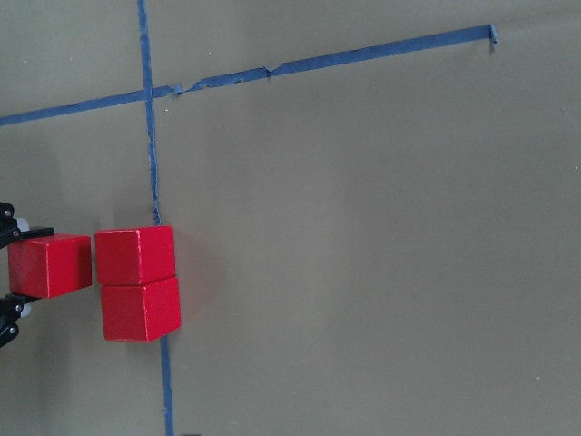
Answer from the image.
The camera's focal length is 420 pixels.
From the lens, the spot at <359, 177> is about 13.8 inches away.
Going straight from the spot at <168, 382> to the spot at <69, 77> covers 13.2 inches.
Along the camera's viewing axis, the spot at <226, 214> is 15.4 inches out.
The estimated depth of the spot at <448, 415> from the camera is 13.1 inches.
Of the spot at <162, 281> and the spot at <69, 77>, nearest the camera position is the spot at <162, 281>.
The distance from the camera to the spot at <319, 371> comes out to 14.4 inches.
From the lens, the spot at <168, 382> is about 16.5 inches away.
